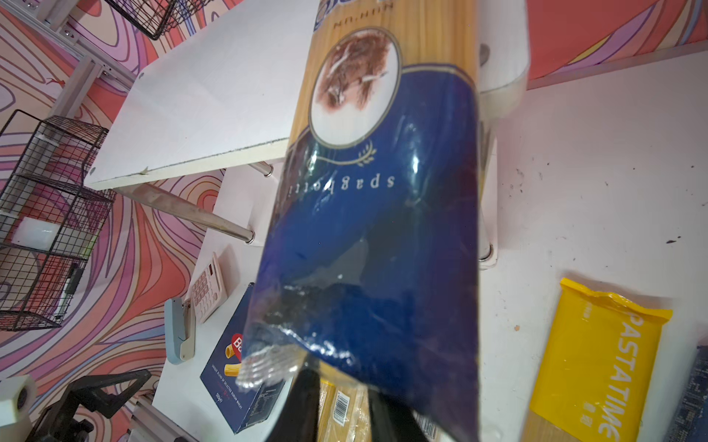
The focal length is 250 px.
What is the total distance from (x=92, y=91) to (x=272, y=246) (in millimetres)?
823

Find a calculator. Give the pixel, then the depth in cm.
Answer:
(207, 284), 65.2 cm

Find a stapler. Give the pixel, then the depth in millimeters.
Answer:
[178, 332], 619 millimeters

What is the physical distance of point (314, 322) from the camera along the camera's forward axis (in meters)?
0.074

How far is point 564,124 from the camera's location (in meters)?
0.394

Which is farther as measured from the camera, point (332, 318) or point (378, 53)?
point (378, 53)

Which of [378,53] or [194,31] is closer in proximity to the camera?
[378,53]

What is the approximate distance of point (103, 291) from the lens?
24.44 inches

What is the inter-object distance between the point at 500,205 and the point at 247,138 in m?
0.396

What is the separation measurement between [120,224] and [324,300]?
31.85 inches

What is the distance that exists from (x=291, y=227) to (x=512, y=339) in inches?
15.21

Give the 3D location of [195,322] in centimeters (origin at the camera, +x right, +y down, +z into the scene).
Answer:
(-37.9, 25.5, 65.6)

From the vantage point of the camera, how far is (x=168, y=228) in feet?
2.444

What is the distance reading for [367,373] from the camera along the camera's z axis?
64 millimetres

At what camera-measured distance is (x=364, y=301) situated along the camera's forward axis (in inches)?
2.71

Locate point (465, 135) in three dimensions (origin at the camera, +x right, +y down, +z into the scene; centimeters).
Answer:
(4.0, -2.5, 7.7)

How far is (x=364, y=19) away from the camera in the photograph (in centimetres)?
10.7

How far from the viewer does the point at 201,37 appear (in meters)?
0.304

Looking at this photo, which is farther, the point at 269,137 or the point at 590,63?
the point at 590,63
